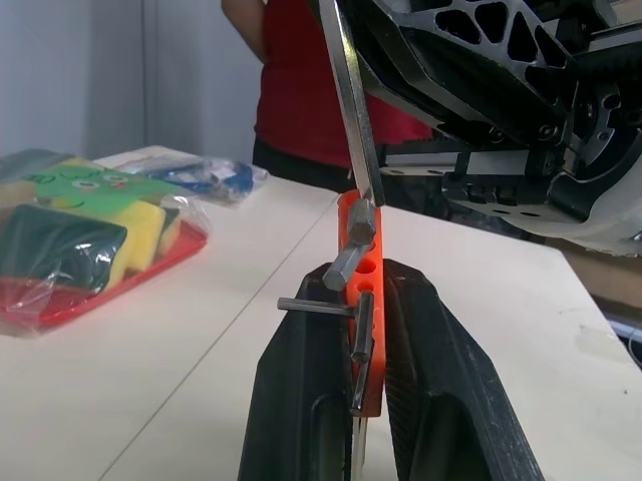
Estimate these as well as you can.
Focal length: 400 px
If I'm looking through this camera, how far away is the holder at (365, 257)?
8.3 cm

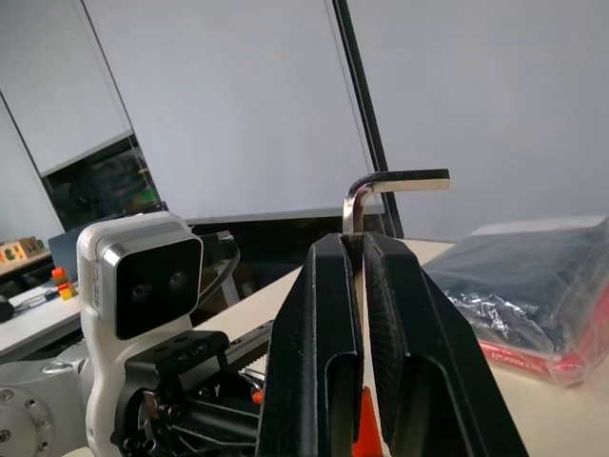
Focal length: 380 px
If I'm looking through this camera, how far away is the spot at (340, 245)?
8.8 cm

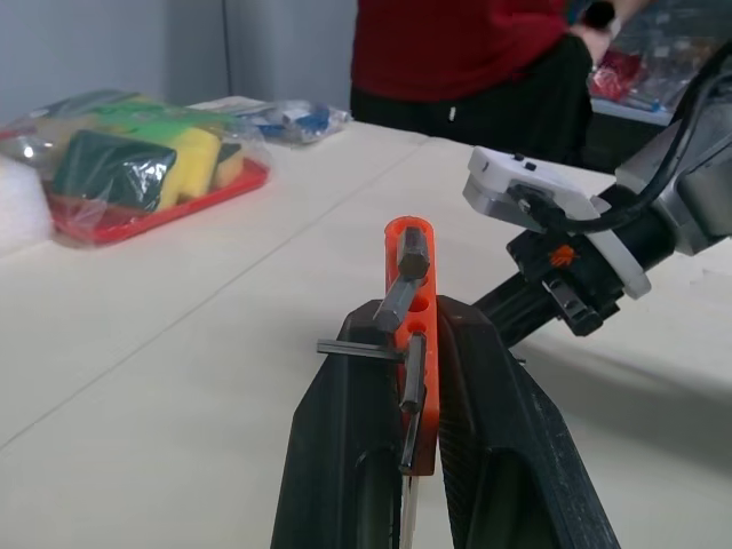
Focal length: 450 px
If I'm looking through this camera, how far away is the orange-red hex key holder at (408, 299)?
7.6 cm

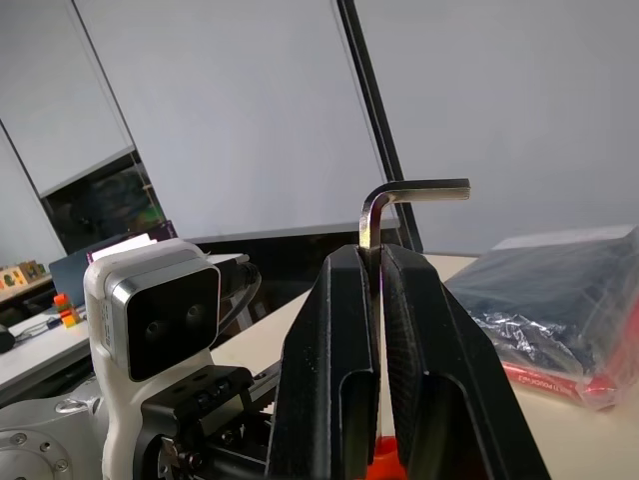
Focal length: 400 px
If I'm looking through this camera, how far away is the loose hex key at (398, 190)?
10.0 cm

